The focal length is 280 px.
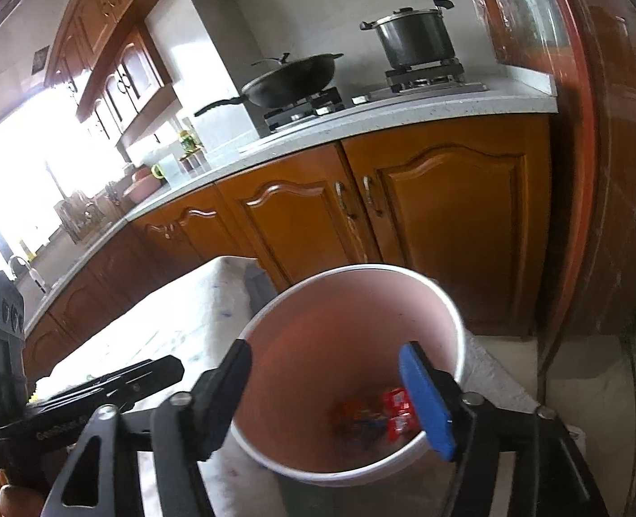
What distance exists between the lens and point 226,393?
0.276 ft

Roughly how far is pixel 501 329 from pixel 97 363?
1.05m

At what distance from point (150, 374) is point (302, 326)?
0.591ft

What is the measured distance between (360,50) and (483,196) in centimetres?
73.6

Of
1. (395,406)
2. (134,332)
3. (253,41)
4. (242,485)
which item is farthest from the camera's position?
(253,41)

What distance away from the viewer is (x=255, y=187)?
0.75m

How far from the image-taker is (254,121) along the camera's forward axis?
0.95 m

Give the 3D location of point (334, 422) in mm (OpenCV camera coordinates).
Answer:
(20, 206, 304)

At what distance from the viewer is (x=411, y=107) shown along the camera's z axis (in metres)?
0.44

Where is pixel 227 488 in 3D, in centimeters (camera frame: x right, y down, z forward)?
(-7.2, 17.5, 15.0)

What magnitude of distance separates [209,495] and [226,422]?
15.4 centimetres

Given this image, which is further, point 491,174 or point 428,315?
point 491,174

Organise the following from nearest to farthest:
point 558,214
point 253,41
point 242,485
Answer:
point 242,485
point 558,214
point 253,41

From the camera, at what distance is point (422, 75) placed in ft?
1.89

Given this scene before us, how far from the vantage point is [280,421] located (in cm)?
24.3

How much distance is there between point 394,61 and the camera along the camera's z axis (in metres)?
0.59

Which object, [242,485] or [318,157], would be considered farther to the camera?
[318,157]

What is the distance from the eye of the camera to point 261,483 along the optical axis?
165 millimetres

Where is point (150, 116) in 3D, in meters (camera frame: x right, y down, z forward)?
(-1.008, -0.871, 1.286)

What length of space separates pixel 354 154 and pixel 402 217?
0.18 m

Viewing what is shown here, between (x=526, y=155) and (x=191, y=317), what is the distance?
645 mm

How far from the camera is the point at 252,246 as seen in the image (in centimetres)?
94.1

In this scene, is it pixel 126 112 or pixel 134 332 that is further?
pixel 126 112
